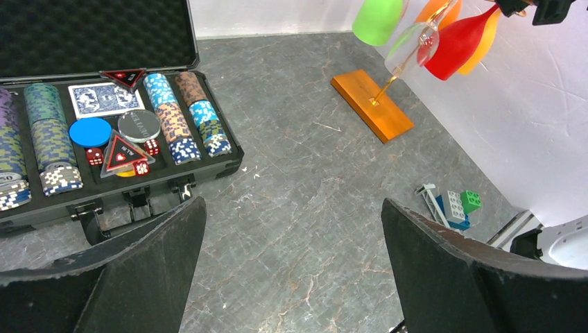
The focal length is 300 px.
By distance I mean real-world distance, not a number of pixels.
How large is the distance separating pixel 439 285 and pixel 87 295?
0.092 m

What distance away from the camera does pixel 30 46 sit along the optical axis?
1.420 feet

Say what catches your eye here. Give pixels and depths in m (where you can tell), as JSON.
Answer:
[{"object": "rack", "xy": [371, 104], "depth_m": 0.744}, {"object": "green glass", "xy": [378, 19]}]

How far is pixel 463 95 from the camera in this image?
2.692ft

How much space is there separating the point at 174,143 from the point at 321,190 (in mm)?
274

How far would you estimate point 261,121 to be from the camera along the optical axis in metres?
0.617

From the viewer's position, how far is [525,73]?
697 mm

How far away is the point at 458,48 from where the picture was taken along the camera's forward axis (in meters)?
0.541

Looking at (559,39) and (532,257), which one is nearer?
(532,257)

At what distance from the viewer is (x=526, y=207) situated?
77.1 cm

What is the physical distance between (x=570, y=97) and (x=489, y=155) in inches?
8.31

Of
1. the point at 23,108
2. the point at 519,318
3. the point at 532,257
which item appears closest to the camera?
the point at 519,318

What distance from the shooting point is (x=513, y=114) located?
0.739m

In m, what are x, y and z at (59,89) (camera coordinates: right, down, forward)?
(-0.353, -0.114, 0.437)

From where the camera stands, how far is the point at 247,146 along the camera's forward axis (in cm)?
56.9

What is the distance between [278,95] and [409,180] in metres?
0.353

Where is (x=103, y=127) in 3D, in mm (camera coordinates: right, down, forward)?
(-278, -57, 424)

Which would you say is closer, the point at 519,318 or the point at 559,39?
the point at 519,318
